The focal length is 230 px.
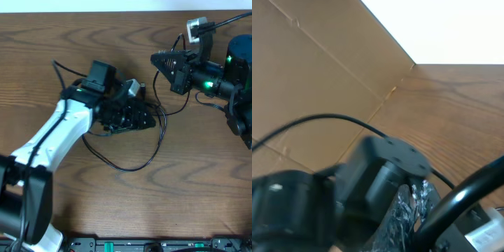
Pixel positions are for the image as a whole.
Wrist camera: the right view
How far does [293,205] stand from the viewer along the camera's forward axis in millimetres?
200

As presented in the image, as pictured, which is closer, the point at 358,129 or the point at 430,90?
the point at 430,90

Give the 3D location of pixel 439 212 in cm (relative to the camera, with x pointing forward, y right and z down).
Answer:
(6.6, 1.8, 2.6)

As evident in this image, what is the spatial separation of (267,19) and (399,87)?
1.630 ft

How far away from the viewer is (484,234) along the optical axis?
0.190m

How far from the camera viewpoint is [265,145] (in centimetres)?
84.3

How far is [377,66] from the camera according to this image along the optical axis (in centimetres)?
91.1

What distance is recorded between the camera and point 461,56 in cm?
68.9

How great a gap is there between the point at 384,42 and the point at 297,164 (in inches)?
22.47

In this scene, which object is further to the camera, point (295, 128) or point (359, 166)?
point (295, 128)

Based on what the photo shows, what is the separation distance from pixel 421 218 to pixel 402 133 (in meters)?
0.666

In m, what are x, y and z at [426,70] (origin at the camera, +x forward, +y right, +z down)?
(0.874, 0.190, -0.219)

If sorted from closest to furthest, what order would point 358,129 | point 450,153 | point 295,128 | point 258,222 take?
point 258,222, point 450,153, point 295,128, point 358,129

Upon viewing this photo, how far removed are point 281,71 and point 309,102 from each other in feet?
0.441

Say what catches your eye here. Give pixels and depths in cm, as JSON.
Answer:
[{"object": "cardboard wall", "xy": [282, 77], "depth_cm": 80.3}]

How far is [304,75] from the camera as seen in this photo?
0.823 m

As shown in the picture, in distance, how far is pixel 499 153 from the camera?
42.9 cm

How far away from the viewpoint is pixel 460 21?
1.871 ft
